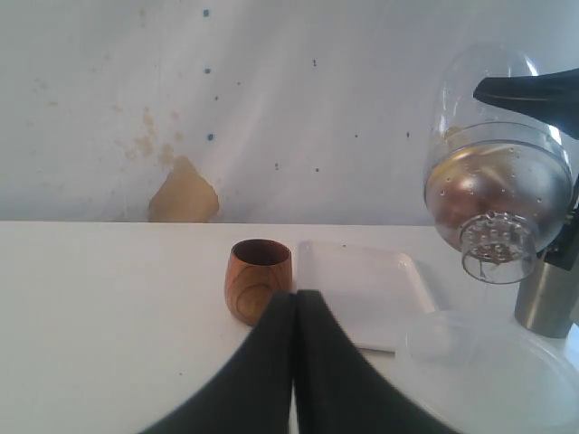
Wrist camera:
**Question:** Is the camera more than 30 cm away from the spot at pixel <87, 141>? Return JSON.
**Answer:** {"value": true}

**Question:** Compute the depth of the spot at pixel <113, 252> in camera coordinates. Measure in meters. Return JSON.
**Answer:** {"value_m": 0.527}

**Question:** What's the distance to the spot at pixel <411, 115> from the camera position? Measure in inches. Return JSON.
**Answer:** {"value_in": 25.2}

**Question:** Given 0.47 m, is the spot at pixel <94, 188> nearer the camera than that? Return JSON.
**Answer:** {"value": false}

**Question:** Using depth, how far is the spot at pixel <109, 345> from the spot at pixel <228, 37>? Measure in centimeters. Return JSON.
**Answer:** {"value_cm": 38.2}

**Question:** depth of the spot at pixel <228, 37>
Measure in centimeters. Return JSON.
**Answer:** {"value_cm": 56.2}

